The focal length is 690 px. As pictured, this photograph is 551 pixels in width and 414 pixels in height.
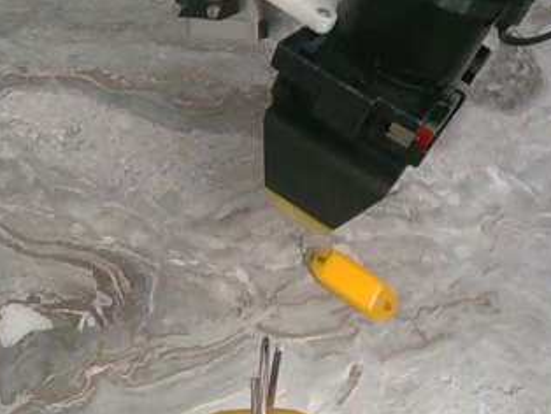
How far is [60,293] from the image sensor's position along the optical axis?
296 millimetres

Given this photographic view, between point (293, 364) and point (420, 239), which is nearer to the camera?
point (293, 364)

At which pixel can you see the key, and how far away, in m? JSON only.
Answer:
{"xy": [353, 283], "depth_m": 0.335}

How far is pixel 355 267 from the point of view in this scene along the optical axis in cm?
33.9

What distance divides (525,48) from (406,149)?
35.0 centimetres

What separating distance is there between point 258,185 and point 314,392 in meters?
0.12

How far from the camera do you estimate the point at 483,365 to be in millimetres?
353

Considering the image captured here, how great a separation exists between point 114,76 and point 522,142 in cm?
27.6

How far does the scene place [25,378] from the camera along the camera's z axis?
0.27 meters

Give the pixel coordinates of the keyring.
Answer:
(265, 378)

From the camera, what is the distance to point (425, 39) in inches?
9.91

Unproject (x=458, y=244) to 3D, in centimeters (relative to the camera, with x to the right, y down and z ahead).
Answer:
(10.4, 2.1, 39.8)

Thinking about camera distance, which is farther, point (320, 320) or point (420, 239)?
point (420, 239)

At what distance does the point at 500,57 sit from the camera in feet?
1.75

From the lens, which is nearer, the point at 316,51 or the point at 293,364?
the point at 316,51

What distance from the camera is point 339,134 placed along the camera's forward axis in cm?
28.2

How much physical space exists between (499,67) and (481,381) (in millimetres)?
267

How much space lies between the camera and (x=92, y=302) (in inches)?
11.76

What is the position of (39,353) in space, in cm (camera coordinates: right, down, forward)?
(-9.6, 6.0, 27.8)
